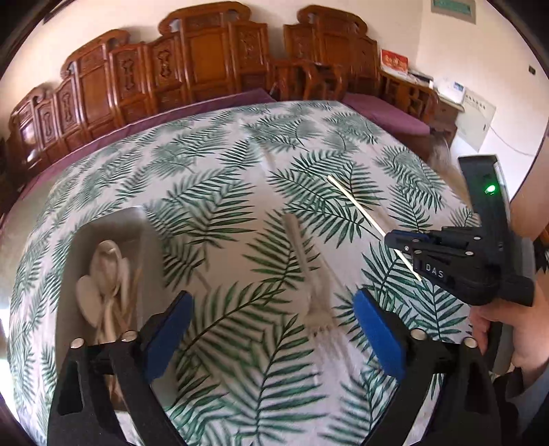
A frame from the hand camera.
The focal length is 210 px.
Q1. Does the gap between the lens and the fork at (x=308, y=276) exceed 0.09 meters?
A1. yep

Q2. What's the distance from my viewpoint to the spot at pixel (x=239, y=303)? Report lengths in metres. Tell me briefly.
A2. Estimated at 0.190 meters.

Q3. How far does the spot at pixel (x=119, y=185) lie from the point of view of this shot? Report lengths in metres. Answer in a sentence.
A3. The spot at pixel (x=119, y=185) sits about 0.309 meters away.

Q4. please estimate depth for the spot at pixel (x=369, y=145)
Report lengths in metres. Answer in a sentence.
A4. The camera is 0.389 meters from the spot at pixel (x=369, y=145).

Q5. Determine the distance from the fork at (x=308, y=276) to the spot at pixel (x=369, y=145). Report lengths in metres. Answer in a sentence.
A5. The distance is about 0.339 meters.

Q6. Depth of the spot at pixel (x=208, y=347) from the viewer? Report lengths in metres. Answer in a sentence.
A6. The depth is 0.162 meters.

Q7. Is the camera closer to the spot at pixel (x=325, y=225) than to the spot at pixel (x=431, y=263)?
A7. nope

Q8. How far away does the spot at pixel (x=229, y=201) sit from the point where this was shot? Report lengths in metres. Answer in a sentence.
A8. That's 0.272 meters.

